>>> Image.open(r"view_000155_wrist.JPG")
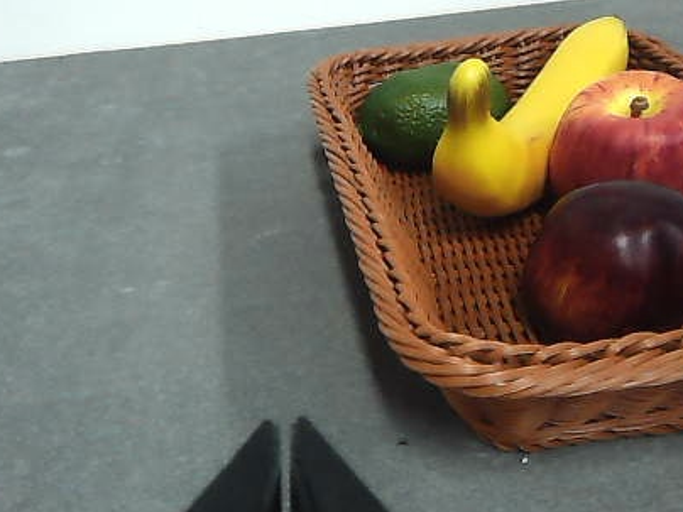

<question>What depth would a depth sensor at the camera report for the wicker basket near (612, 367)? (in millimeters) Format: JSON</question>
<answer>{"result_mm": 220}</answer>
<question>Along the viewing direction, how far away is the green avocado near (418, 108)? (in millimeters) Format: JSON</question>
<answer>{"result_mm": 410}</answer>
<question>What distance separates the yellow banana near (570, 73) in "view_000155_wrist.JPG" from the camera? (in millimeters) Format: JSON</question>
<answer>{"result_mm": 403}</answer>
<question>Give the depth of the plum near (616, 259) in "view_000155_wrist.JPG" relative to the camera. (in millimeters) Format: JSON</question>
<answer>{"result_mm": 266}</answer>
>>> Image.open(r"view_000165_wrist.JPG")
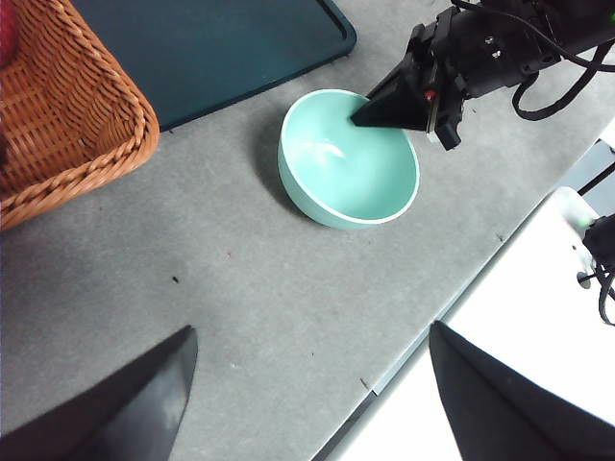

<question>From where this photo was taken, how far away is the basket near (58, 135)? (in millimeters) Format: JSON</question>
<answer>{"result_mm": 304}</answer>
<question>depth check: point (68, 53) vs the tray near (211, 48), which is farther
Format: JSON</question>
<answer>{"result": "tray near (211, 48)"}</answer>
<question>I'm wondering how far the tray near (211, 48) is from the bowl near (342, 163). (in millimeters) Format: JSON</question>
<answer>{"result_mm": 156}</answer>
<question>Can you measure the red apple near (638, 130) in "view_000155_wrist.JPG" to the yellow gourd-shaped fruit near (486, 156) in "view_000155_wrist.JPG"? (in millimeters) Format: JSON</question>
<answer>{"result_mm": 60}</answer>
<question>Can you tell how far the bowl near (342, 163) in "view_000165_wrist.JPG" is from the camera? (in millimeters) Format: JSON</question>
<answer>{"result_mm": 401}</answer>
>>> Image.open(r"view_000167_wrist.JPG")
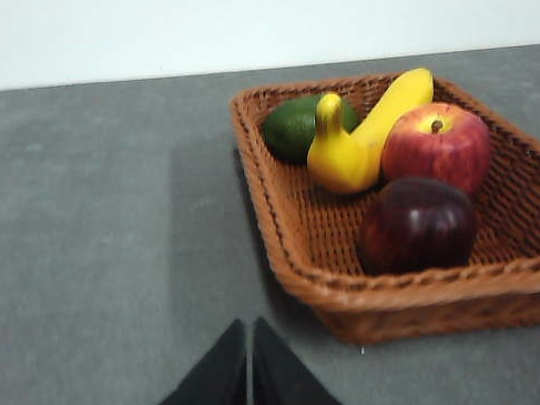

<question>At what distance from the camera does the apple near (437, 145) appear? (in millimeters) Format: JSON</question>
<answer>{"result_mm": 327}</answer>
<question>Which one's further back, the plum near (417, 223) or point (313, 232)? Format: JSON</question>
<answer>{"result": "point (313, 232)"}</answer>
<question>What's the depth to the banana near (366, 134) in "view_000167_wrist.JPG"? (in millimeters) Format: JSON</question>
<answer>{"result_mm": 377}</answer>
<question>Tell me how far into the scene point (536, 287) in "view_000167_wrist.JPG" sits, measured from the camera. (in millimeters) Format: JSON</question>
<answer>{"result_mm": 228}</answer>
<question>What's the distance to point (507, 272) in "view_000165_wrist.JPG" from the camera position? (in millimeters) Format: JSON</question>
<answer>{"result_mm": 434}</answer>
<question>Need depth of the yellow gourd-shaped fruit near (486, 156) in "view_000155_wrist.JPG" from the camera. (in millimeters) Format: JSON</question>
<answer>{"result_mm": 330}</answer>
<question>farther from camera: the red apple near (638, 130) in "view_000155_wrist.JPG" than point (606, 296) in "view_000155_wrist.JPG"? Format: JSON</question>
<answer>{"result": true}</answer>
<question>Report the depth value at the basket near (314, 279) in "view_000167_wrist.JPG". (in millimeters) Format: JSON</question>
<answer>{"result_mm": 228}</answer>
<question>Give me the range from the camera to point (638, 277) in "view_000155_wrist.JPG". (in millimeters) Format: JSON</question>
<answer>{"result_mm": 265}</answer>
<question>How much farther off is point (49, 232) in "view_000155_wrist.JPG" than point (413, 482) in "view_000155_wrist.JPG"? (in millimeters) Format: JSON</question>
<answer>{"result_mm": 157}</answer>
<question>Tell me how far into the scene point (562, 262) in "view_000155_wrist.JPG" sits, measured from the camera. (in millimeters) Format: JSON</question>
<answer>{"result_mm": 277}</answer>
